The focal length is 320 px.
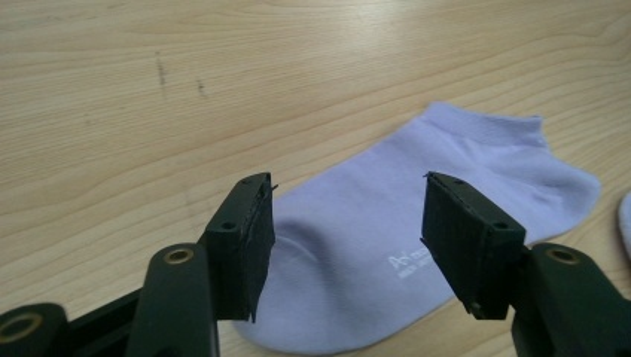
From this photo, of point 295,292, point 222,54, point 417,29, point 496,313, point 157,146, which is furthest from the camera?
point 417,29

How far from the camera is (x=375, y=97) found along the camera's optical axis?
198mm

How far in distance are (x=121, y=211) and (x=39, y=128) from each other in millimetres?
72

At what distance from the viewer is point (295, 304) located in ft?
0.44

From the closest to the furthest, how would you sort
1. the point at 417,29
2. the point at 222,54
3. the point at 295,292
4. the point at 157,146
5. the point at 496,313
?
the point at 496,313, the point at 295,292, the point at 157,146, the point at 222,54, the point at 417,29

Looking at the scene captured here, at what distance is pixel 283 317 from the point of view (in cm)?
13.3

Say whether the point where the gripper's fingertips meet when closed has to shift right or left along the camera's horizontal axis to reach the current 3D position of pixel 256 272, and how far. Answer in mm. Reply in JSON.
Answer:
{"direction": "left", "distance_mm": 24}

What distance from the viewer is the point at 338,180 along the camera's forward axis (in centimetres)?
16.6

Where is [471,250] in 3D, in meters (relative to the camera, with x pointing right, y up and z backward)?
(0.037, -0.017, -0.076)

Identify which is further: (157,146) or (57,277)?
(157,146)

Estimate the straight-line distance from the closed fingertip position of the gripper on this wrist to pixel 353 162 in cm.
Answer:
6.1

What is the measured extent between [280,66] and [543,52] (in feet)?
0.61

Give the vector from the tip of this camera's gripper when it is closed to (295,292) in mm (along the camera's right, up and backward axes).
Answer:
(-18, -41, -23)

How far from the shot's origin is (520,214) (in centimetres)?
16.1

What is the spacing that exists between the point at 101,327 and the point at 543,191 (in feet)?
0.64

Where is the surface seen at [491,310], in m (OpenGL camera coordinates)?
(0.041, -0.031, -0.075)

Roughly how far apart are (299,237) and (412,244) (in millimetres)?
54

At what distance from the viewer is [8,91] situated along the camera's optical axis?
0.598 ft

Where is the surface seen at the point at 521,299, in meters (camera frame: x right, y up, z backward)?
(0.044, -0.026, -0.068)

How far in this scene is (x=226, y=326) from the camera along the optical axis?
13.4 centimetres

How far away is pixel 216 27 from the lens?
217 mm

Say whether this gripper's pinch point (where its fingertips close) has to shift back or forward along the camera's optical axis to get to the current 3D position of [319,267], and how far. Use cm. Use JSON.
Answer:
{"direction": "forward", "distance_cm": 2.7}

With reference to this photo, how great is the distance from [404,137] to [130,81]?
16.3 centimetres

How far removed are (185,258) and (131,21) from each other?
0.706 feet

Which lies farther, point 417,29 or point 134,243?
point 417,29

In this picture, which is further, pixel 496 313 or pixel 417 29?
pixel 417 29

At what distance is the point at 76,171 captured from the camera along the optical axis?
0.534 feet
